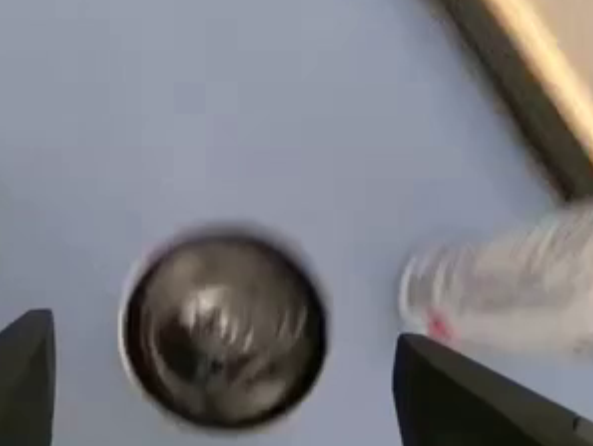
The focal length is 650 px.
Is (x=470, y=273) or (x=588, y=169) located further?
(x=588, y=169)

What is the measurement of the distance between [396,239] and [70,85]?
0.203m

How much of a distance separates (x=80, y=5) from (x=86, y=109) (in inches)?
2.51

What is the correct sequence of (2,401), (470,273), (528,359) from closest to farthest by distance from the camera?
(2,401), (470,273), (528,359)

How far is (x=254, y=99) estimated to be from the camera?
0.376m

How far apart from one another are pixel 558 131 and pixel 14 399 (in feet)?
1.249

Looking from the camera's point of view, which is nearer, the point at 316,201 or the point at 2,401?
the point at 2,401

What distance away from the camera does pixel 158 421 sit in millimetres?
328

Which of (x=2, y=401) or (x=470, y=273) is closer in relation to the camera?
(x=2, y=401)

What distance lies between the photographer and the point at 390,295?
371 mm

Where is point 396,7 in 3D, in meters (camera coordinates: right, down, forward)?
(0.057, -0.128, 0.408)

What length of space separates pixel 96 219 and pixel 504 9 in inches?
10.11

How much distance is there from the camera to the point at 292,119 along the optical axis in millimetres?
379

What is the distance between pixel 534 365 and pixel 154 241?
0.216 m

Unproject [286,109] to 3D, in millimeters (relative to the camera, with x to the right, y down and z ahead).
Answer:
(-7, -65, 379)

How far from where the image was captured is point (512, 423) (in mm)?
78

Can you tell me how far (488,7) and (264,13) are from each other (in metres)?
0.126

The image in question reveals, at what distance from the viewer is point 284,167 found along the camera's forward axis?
0.372 meters

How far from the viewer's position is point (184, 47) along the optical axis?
0.373 m

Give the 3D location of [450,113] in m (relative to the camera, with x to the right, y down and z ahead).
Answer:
(0.087, -0.064, 0.402)

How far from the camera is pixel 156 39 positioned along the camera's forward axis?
1.214 ft

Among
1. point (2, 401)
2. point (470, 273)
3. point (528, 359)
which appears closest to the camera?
point (2, 401)

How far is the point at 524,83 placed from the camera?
39.8cm
